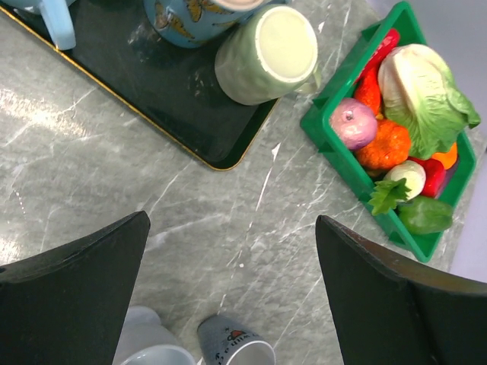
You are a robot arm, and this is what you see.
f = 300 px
Q: Is the black tray at (166, 81) to the left or right of the handle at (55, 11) in the image?
A: right
Q: Which is it for the black tray at (166, 81) to reach the handle: farther from the camera, or closer to it?
A: closer
Q: Does moving the gripper forward 7.7 cm result in the fingertips passing the mug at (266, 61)?
A: No
Q: Would the gripper's straight-line trajectory pass within 1.5 cm of the mug?
A: No
Q: Regarding the picture, is the handle down or up from the black tray at (166, 81)?
A: up
